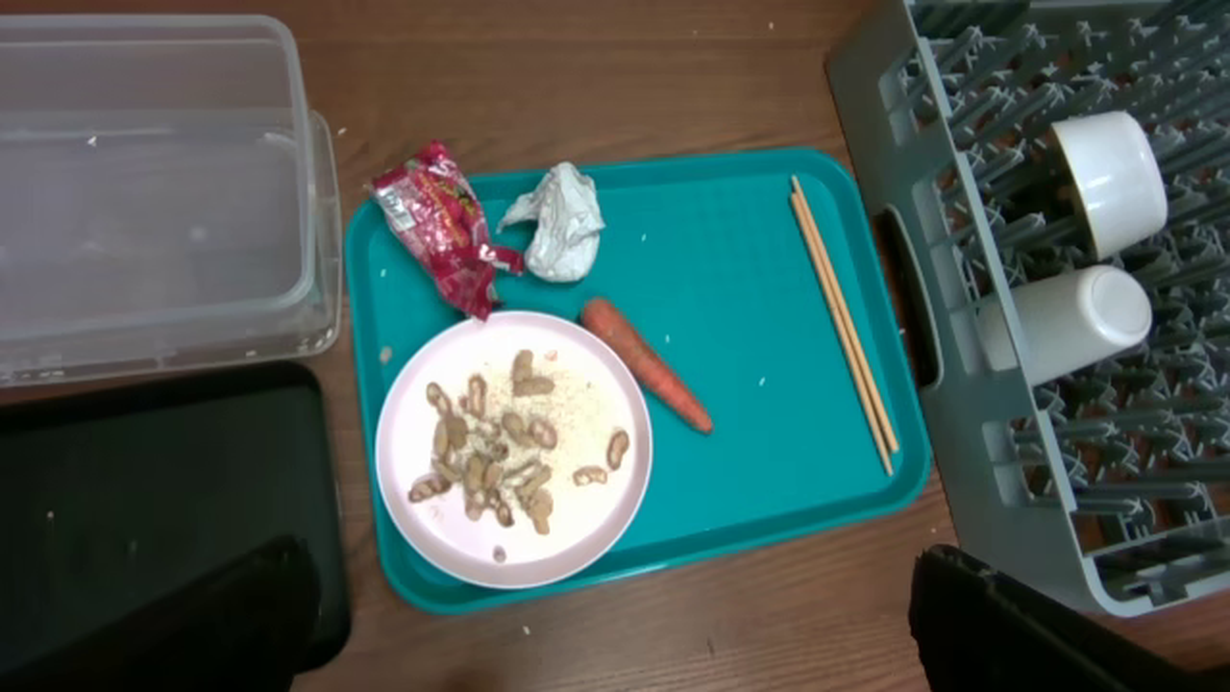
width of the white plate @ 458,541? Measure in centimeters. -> 18.7cm
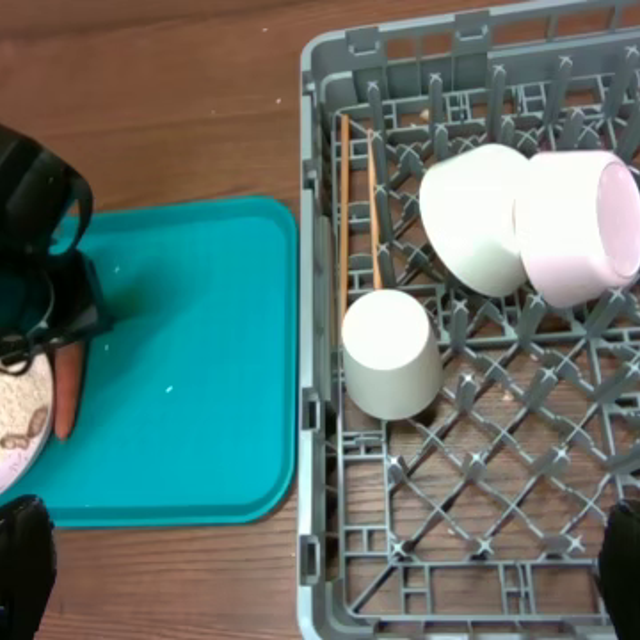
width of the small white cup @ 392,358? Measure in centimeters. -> 6.2cm
